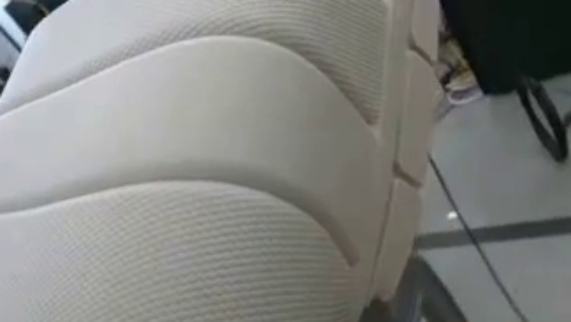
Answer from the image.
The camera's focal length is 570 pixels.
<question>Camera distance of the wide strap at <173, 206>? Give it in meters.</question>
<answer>Its depth is about 0.082 m.</answer>
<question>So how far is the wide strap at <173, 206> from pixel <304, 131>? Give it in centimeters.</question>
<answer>About 2.5 cm apart.</answer>
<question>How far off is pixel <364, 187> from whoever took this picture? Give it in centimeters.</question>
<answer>It's 9.9 cm away.</answer>
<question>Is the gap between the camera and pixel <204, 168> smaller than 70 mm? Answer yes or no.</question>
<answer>No</answer>
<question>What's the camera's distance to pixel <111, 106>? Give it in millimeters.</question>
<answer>That's 95 mm.</answer>
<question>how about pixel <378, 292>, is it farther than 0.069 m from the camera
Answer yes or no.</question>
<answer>Yes</answer>
